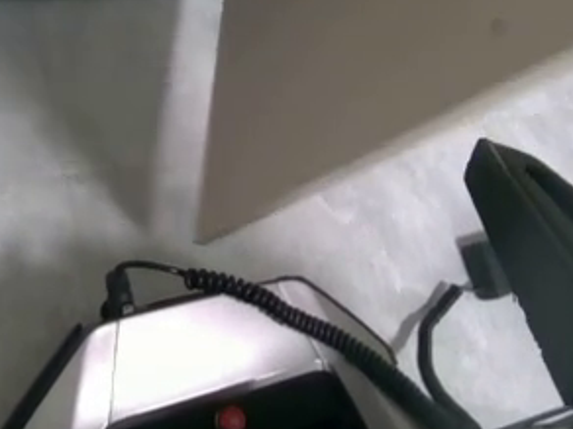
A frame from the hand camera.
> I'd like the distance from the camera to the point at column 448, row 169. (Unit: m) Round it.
The point at column 448, row 169 sits about 1.16 m away.
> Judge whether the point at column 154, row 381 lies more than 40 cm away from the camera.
yes
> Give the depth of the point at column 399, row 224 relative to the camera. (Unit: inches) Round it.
43 in or so.
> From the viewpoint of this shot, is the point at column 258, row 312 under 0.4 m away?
no
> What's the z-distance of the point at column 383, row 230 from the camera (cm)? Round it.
107 cm, roughly.
